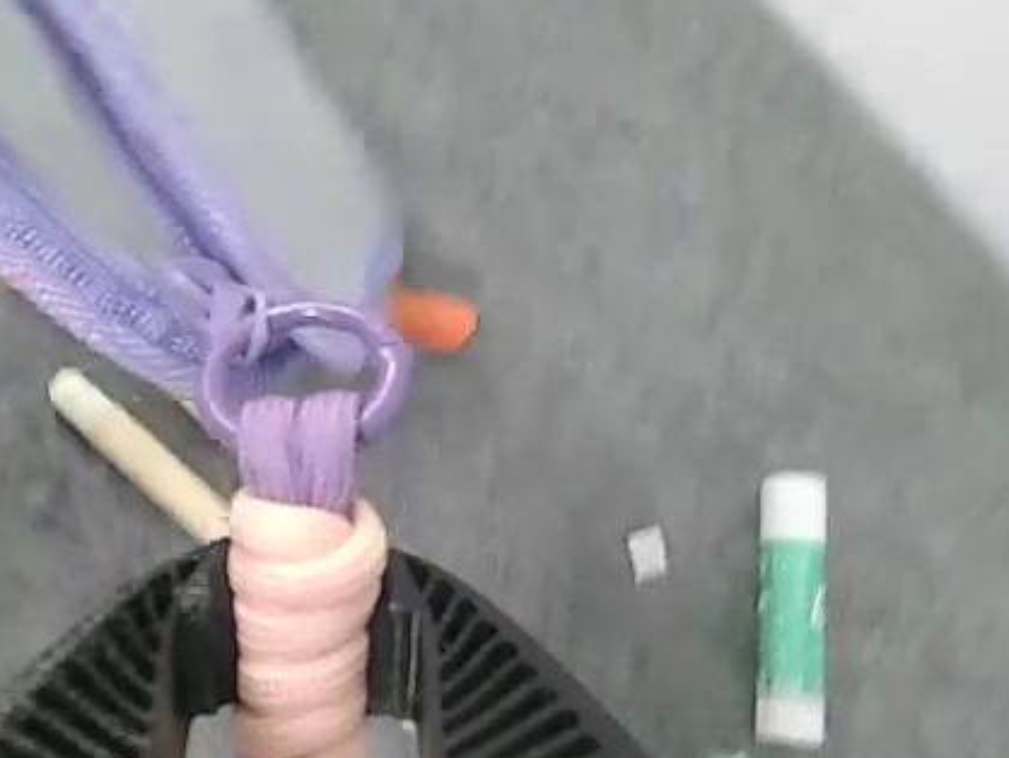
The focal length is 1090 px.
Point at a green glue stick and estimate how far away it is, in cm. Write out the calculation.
Position in the image: (790, 607)
Endpoints: (790, 744), (793, 474)
Size in pixels = √((793 − 790)² + (744 − 474)²) = 270 px
Physical size ≈ 8.4 cm
Distance = focal length × physical size / size in pixels = 1090 × 8.4 / 270 = 33.9 cm
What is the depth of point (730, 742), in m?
0.342
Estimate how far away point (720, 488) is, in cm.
36.5
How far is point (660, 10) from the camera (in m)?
0.413
